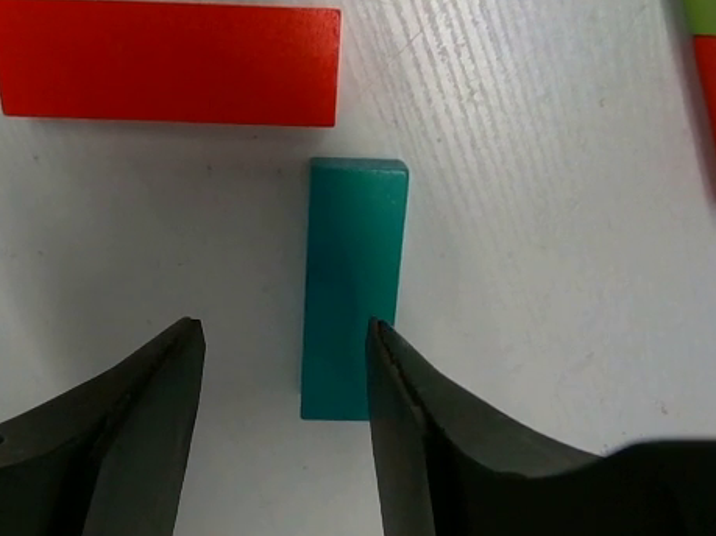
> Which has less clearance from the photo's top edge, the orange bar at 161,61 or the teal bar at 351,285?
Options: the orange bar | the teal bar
the orange bar
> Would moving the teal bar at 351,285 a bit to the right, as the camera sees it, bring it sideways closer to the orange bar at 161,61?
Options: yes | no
no
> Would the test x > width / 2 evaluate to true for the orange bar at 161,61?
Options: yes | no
no
